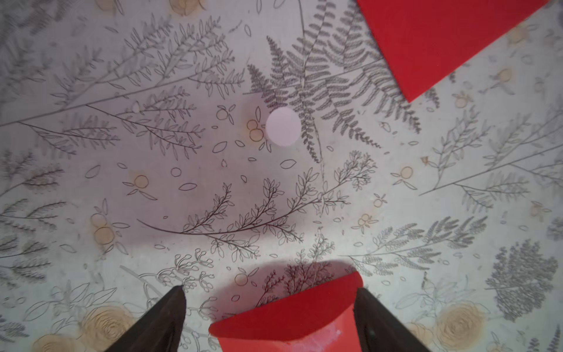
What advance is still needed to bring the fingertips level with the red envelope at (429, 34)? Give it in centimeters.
The fingertips would draw even with the red envelope at (429, 34) after a forward move of 8.3 centimeters.
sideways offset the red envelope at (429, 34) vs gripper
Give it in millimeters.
Measured left/right from the fingertips, the red envelope at (429, 34) sits 94 millimeters right.
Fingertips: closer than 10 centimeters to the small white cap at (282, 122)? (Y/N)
Y
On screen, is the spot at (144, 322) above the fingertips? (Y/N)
N.
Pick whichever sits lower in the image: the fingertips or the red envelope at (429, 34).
The fingertips are lower in the image.
